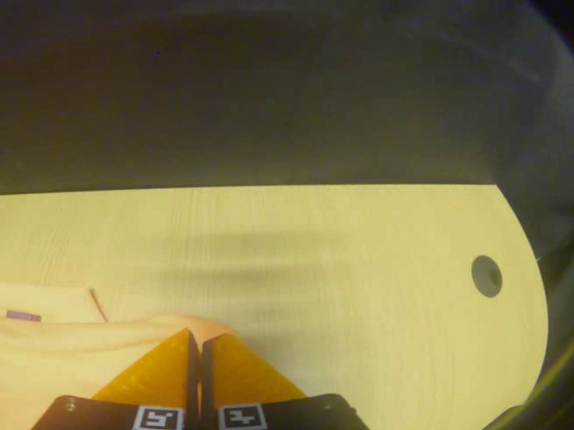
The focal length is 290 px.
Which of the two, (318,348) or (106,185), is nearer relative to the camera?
(318,348)

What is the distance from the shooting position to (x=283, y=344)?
19.8 cm

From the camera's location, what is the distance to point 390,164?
30.7cm

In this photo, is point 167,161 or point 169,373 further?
point 167,161

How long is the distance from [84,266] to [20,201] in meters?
0.156

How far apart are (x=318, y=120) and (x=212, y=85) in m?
0.097

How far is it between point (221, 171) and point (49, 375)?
26.4cm

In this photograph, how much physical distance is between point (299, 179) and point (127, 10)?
0.242 m

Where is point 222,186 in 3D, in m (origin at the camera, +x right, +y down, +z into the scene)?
(-0.068, -0.034, 0.295)

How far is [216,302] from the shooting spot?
0.691 feet

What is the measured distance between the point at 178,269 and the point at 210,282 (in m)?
0.032

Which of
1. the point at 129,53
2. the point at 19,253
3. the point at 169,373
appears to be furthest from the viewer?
the point at 19,253

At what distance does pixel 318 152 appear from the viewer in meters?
0.273

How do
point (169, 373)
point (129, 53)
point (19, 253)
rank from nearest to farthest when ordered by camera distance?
point (169, 373), point (129, 53), point (19, 253)

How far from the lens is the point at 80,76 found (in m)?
0.146

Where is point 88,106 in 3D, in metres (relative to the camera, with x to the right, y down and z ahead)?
(-0.153, -0.103, 0.172)

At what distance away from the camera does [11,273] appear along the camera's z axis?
17.2 centimetres

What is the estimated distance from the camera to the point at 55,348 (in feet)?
0.452

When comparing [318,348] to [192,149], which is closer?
[318,348]

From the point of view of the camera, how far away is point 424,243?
28.5 cm

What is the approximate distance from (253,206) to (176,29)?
0.196m

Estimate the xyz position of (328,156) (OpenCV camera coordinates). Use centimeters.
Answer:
(4.5, -6.5, 28.1)

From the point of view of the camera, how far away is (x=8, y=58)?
0.333ft
